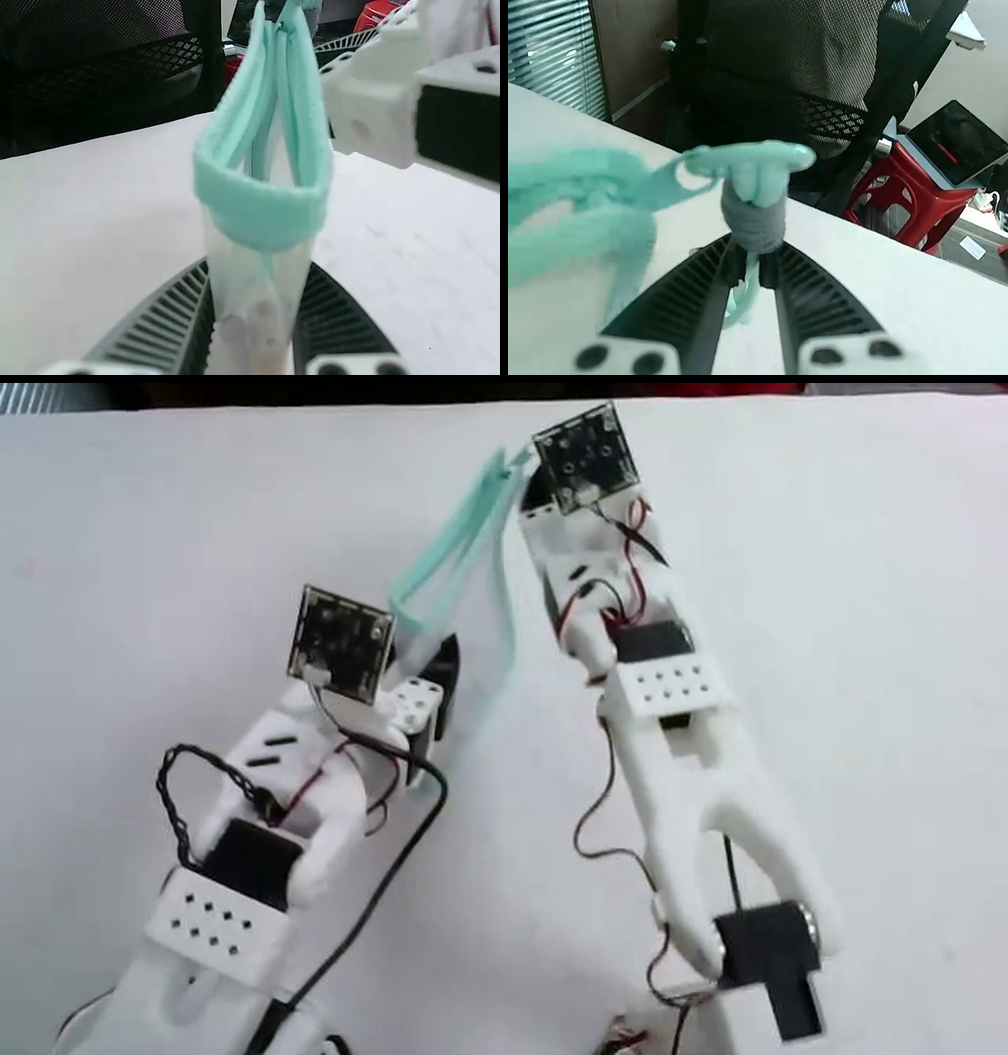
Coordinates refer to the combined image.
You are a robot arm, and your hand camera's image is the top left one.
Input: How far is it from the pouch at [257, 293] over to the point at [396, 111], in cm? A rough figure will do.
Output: 7cm
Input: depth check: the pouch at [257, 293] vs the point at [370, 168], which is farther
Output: the point at [370, 168]
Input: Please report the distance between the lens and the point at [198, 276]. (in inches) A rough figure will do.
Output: 4in
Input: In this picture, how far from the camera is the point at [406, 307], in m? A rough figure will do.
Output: 0.25m
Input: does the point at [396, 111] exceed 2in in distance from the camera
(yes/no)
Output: yes
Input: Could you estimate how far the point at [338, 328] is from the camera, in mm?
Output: 89mm
